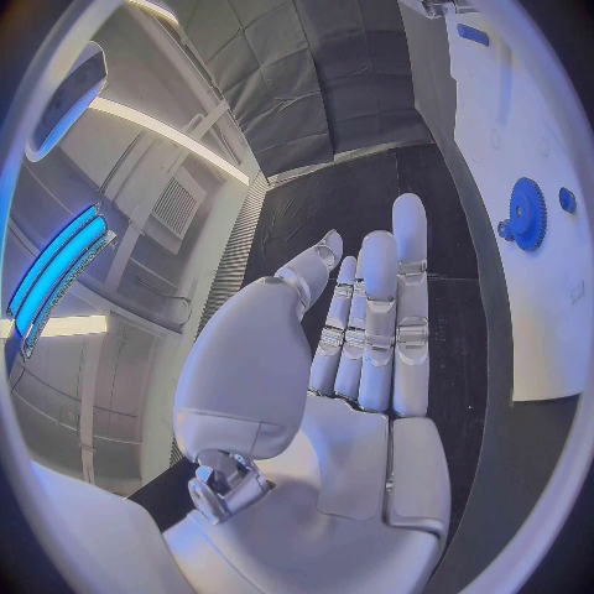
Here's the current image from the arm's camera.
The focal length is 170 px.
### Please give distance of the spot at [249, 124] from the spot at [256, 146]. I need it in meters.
0.166m

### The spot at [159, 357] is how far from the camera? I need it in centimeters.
123.1cm

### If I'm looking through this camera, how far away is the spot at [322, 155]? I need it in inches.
41.9in

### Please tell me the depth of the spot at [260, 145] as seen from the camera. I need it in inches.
42.6in

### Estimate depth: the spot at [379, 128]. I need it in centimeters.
78.2cm

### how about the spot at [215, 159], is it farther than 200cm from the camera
no

